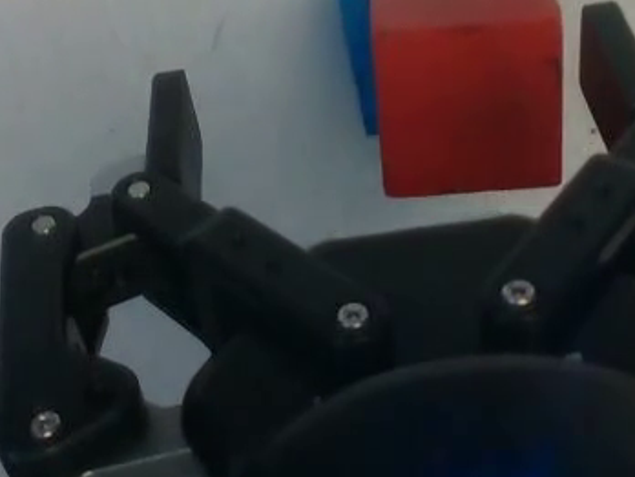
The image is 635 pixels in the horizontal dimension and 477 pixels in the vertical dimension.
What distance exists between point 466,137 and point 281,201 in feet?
0.436

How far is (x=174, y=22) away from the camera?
0.383 meters

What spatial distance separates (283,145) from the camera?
0.404 m

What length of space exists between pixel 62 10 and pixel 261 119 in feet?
0.261

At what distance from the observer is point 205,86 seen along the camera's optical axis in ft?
1.291

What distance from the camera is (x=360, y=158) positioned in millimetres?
405

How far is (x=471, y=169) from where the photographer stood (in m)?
0.296

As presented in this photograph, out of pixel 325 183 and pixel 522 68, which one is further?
pixel 325 183

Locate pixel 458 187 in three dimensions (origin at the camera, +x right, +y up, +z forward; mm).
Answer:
(38, 14, 298)

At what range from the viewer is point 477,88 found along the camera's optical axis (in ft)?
0.940

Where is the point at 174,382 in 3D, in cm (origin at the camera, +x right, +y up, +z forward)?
(-5.9, -5.9, 45.4)

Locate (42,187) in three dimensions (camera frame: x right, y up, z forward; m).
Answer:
(-0.104, 0.019, 0.414)

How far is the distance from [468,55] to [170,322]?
201mm

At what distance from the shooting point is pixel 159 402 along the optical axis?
459 mm

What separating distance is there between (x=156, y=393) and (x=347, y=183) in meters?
0.124

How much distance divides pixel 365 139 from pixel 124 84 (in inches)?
3.50

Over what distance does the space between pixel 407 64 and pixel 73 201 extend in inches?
7.03

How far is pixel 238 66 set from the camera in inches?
15.34

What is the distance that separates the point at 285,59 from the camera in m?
0.388
